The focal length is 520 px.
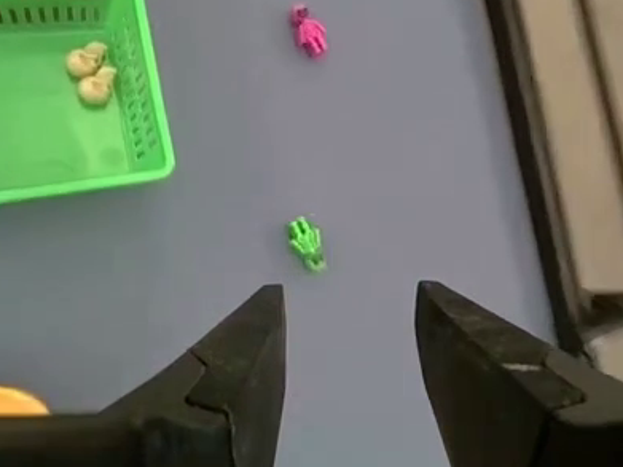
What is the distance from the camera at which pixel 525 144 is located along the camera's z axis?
40.2cm

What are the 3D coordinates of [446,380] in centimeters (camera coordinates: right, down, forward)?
(2.3, 2.5, 8.8)

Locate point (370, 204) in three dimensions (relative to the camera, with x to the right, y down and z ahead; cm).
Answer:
(4.0, -2.0, 35.5)

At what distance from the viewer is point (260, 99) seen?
0.333 metres

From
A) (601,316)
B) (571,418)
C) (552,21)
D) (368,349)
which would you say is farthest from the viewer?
(552,21)

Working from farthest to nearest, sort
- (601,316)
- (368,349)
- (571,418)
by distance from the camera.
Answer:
(601,316)
(368,349)
(571,418)

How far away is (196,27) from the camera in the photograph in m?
0.321

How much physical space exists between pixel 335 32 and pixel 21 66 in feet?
0.655

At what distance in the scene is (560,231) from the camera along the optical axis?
1.303 feet

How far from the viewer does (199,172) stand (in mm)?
313

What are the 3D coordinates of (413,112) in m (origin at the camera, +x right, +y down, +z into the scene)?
(0.073, -0.088, 0.376)

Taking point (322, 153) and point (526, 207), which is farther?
point (526, 207)

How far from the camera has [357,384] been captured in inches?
13.27

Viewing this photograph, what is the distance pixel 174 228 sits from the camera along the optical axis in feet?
0.998

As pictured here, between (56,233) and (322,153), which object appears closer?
(56,233)

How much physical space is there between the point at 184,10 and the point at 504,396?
315mm

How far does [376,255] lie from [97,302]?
178 mm

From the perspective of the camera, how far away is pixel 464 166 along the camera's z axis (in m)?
0.388

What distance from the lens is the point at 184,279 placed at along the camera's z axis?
303 millimetres

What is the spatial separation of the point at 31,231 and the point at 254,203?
0.127 meters

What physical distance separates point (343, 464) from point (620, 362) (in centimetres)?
23.1

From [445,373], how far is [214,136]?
0.259m

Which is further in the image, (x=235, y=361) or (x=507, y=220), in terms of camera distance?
(x=507, y=220)
